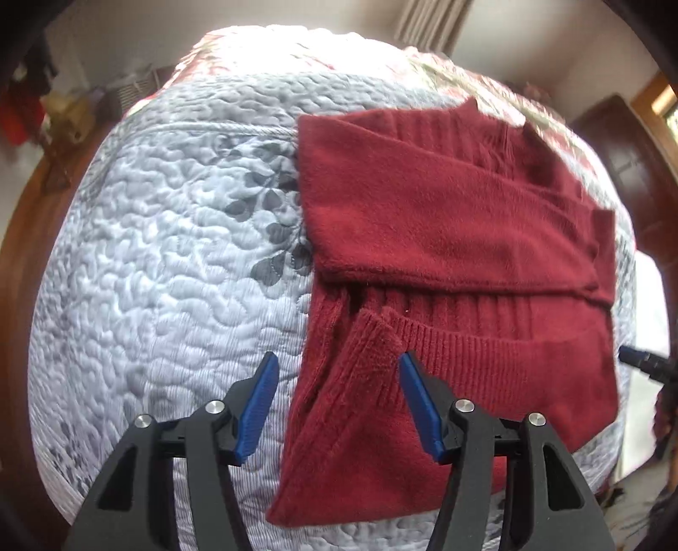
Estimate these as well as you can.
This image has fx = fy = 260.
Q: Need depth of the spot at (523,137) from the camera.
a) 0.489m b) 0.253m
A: b) 0.253m
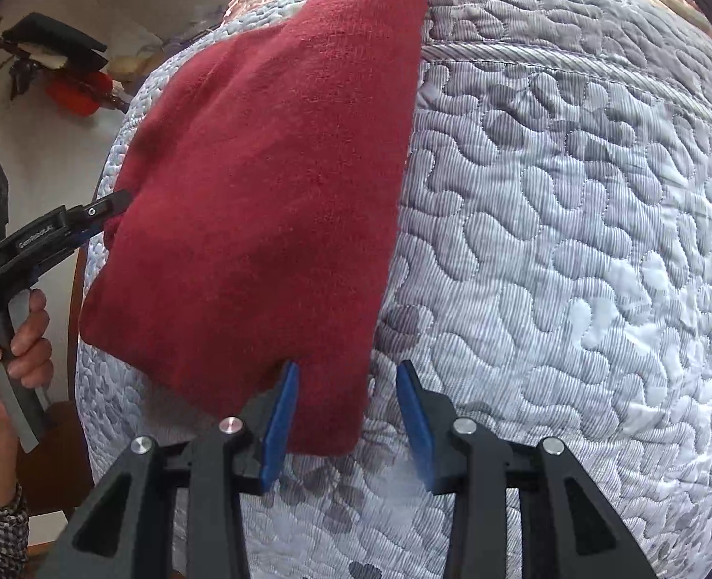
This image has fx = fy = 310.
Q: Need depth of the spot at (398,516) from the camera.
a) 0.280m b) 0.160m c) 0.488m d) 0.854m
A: b) 0.160m
